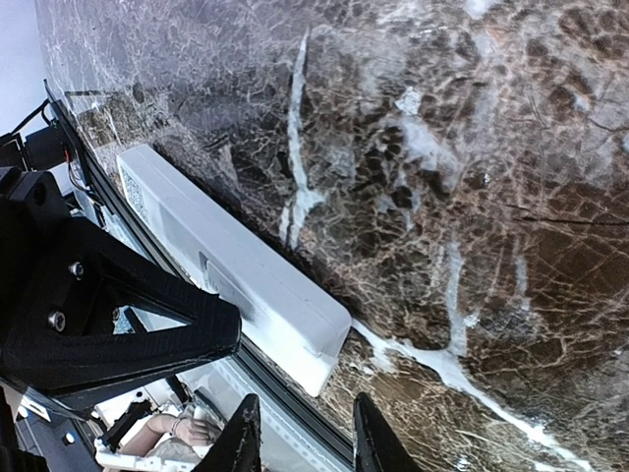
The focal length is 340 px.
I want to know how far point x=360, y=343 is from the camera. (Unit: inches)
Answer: 5 in or so.
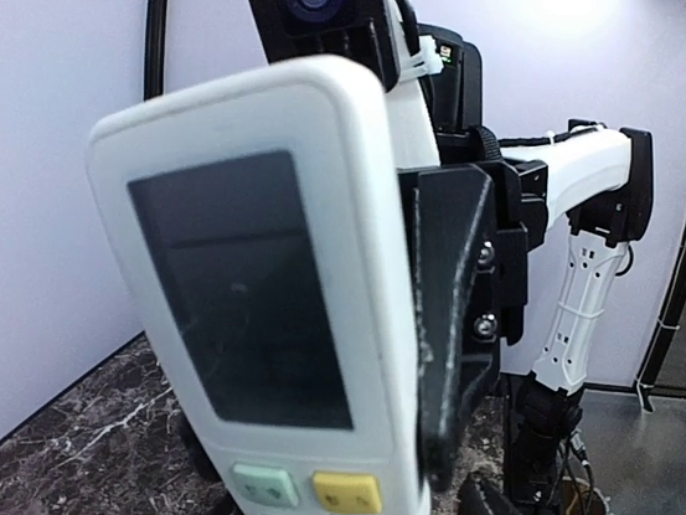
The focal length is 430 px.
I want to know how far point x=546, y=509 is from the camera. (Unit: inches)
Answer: 17 in or so.
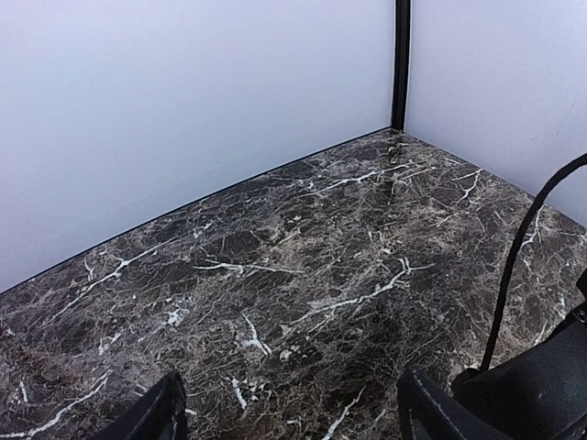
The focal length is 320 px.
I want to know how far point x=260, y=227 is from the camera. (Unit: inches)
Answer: 21 in or so.
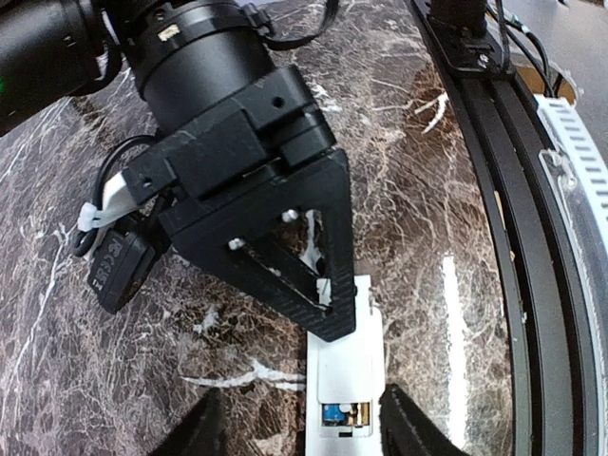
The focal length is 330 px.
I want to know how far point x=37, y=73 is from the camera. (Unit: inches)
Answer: 3 in or so.
